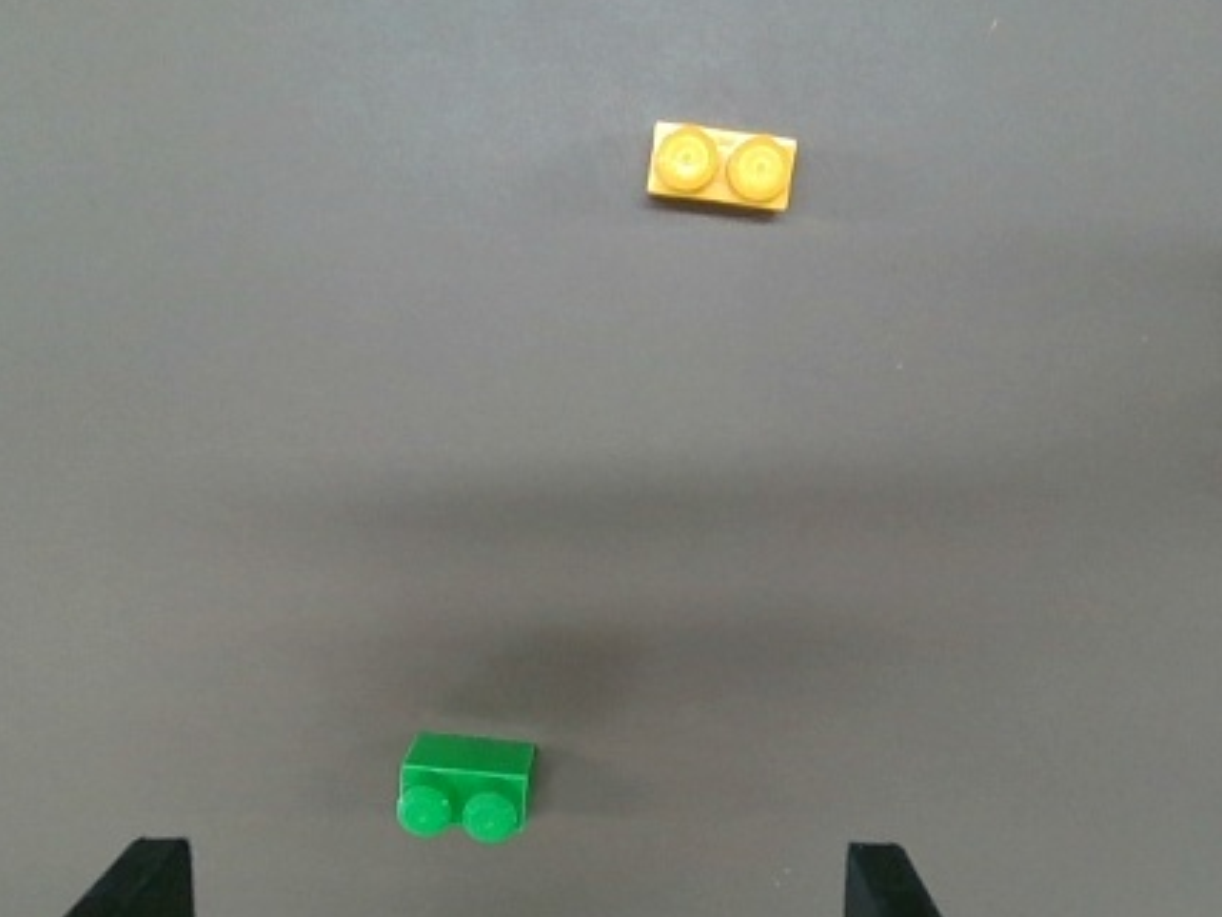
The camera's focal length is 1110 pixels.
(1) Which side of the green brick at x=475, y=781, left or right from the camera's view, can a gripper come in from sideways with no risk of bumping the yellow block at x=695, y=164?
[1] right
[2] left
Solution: [2]
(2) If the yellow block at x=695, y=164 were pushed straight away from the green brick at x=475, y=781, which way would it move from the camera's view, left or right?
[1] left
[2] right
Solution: [2]
